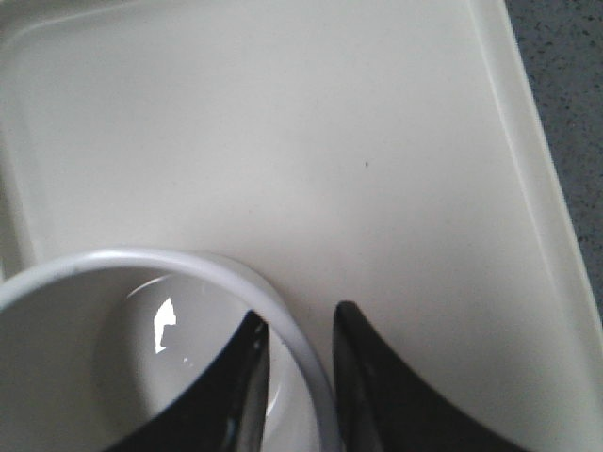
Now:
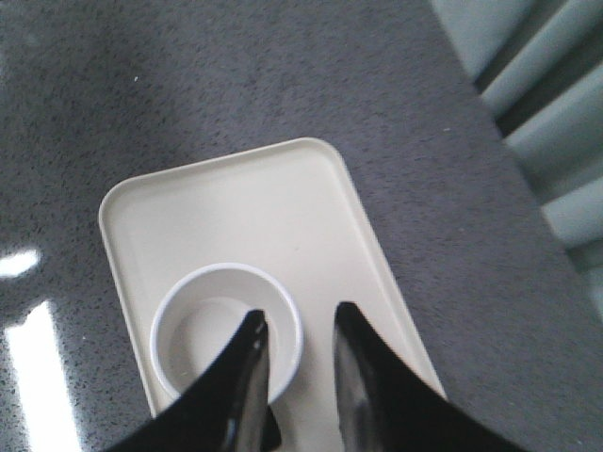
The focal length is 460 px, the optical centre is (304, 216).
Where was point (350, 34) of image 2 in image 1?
out of view
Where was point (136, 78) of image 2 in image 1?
out of view
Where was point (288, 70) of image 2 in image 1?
out of view
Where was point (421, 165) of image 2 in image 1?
out of view
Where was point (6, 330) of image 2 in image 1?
out of view
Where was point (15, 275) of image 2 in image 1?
out of view
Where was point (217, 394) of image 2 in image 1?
on the gripper
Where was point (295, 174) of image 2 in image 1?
out of view
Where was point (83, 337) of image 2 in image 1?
out of view
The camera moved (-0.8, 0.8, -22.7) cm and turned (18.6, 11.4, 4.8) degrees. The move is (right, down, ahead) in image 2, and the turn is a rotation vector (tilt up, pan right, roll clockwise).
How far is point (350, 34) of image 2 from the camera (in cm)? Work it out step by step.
Same point in image 1: out of view, so can't triangulate
Depth ≈ 52.2 cm
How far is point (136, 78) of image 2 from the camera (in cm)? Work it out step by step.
Same point in image 1: out of view, so can't triangulate
Depth ≈ 44.1 cm
